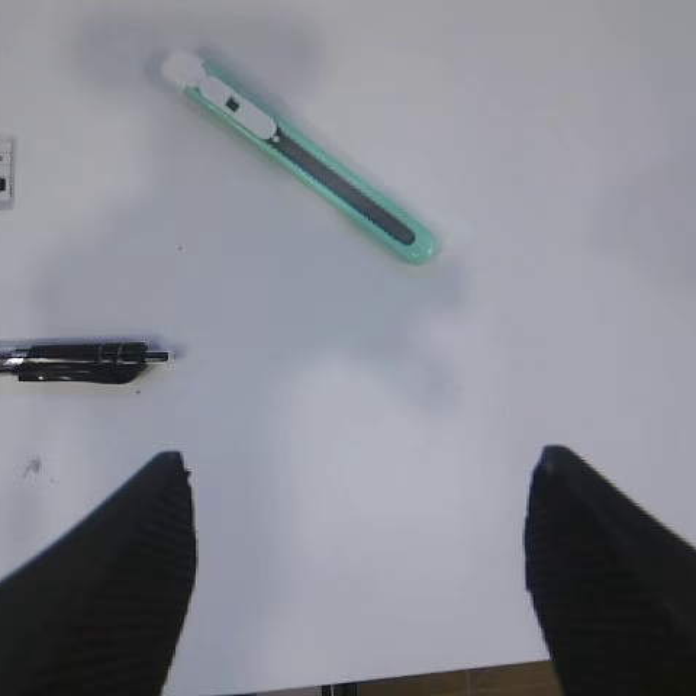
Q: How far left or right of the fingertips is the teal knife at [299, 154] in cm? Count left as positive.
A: 1.9
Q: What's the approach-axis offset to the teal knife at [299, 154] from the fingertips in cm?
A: 18.2
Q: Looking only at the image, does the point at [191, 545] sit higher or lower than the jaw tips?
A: lower
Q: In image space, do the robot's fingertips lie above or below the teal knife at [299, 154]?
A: below
